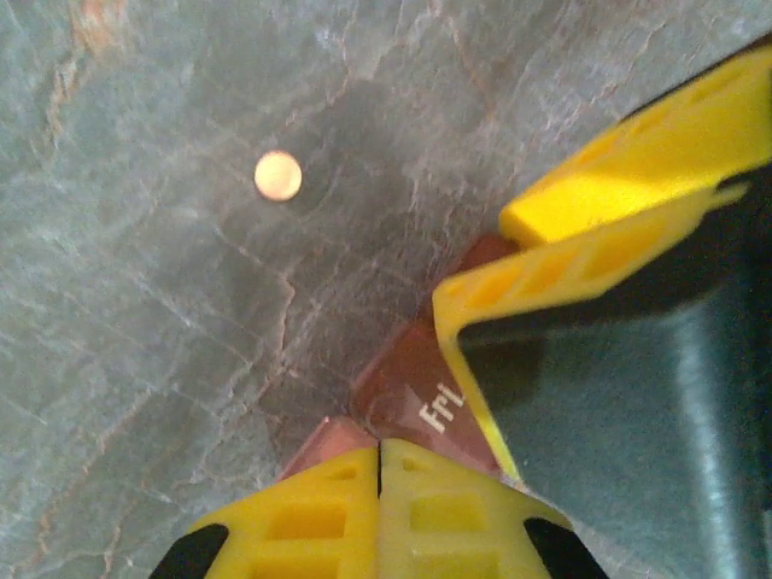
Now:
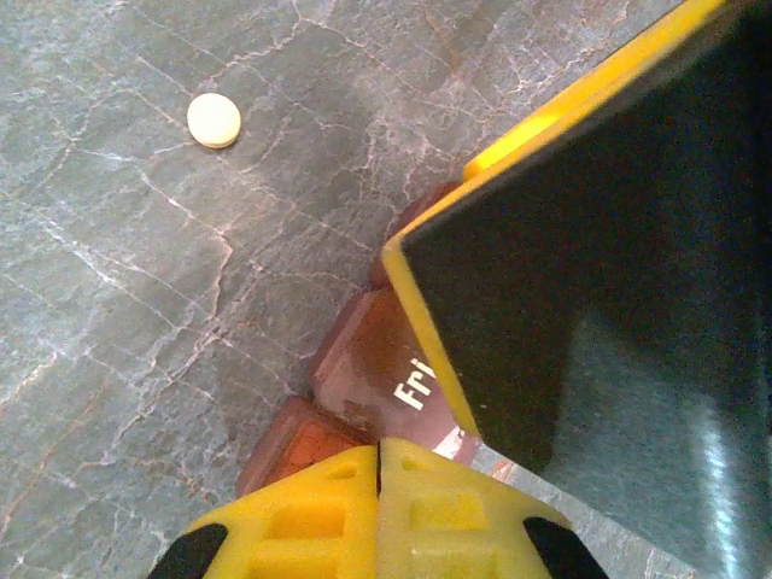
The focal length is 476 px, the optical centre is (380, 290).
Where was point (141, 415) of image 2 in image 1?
[222, 440]
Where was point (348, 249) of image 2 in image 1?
[395, 284]
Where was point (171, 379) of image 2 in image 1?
[247, 407]
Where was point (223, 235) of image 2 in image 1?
[287, 279]
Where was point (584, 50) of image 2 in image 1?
[607, 85]
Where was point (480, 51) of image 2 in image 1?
[513, 92]
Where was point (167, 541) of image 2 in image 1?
hidden
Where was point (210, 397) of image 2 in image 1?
[279, 421]
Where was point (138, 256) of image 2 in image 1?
[214, 301]
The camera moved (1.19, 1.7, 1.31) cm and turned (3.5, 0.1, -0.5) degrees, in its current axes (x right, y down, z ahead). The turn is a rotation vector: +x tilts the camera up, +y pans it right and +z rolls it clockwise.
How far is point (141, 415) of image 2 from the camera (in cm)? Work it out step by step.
Same point in image 1: (222, 440)
Lens distortion: small
Without the rotation = (222, 440) rotated by (-3.5, -0.1, 0.5) degrees = (216, 471)
Disparity in x = 216 - 141 = 75 px
Pixels from centre = 216 - 380 = -164 px
Depth = (focal length * move right - pixels from centre * move ahead) / disparity = (476 * 1.19 - (-164) * 1.31) / 75 = (566.44 - (-214.84)) / 75 = 781.28 / 75 = 10.4 cm
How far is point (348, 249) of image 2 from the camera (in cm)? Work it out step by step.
Same point in image 1: (395, 284)
Lens distortion: small
Without the rotation = (395, 284) rotated by (-3.5, -0.1, 0.5) degrees = (394, 313)
Disparity in y = 313 - 249 = 64 px
Pixels from centre = 313 - 290 = 23 px
Depth = (focal length * move down - pixels from centre * move ahead) / disparity = (476 * 1.7 - 23 * 1.31) / 64 = (809.2 - 30.13) / 64 = 779.07 / 64 = 12.2 cm
